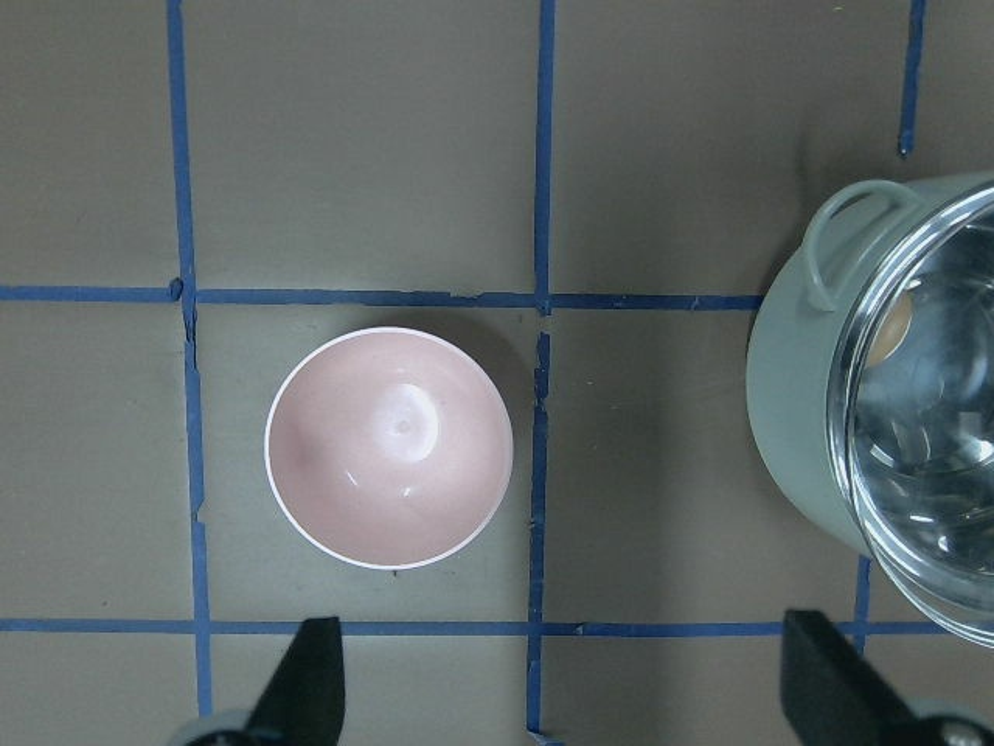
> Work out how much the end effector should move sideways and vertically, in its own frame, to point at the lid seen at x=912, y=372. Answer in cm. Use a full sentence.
To line the gripper up with the lid seen at x=912, y=372 in its own frame, it should move 25.4 centimetres to the right and 2.7 centimetres up.
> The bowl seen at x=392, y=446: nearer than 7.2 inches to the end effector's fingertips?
No.
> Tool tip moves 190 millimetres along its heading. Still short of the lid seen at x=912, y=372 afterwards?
Yes.
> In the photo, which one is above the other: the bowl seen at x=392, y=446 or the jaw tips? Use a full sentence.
The bowl seen at x=392, y=446 appears above the jaw tips in the photo.
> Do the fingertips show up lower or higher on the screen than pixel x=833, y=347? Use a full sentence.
In the picture, the fingertips appear lower than pixel x=833, y=347.
